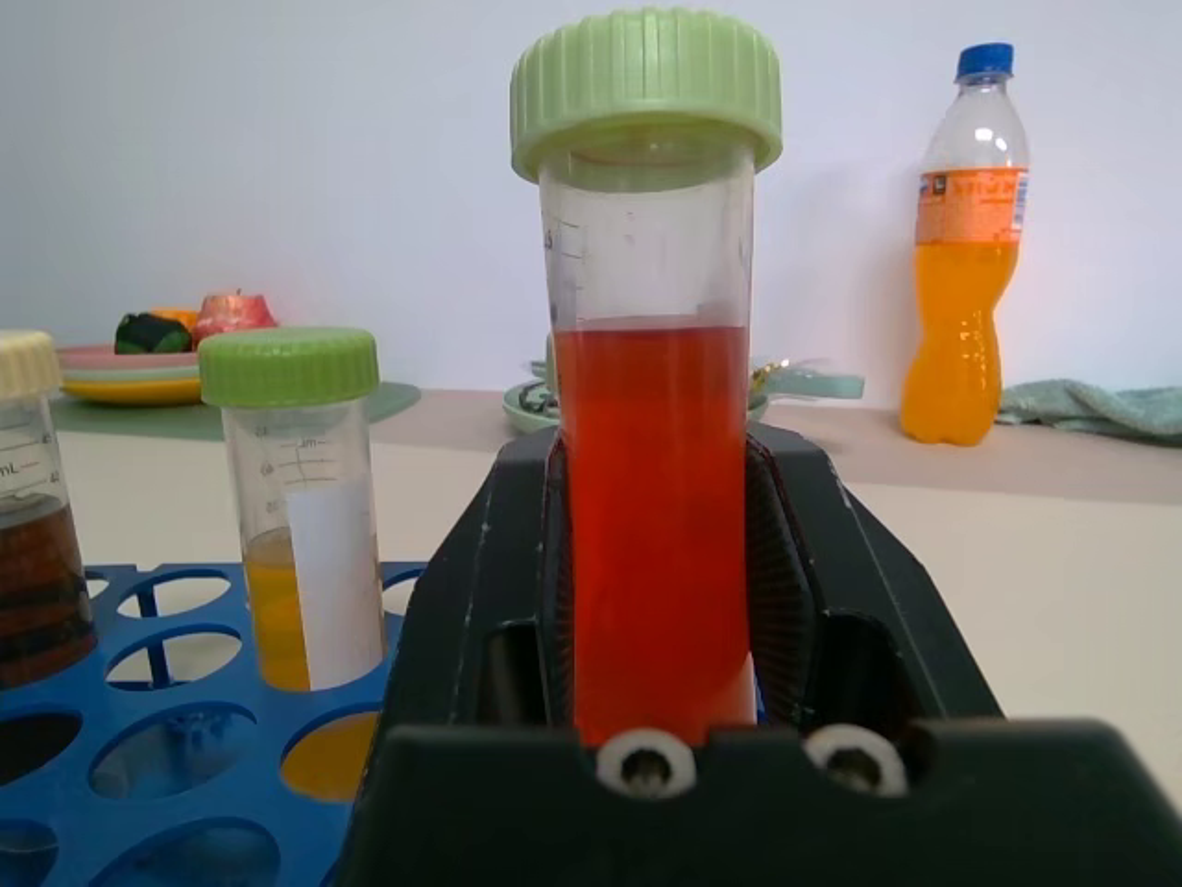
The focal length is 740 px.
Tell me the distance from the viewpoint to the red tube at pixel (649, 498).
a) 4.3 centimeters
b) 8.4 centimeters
b)
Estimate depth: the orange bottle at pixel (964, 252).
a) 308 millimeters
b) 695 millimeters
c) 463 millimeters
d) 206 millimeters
c)
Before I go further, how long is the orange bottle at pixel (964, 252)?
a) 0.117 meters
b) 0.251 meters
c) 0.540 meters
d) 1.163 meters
b)
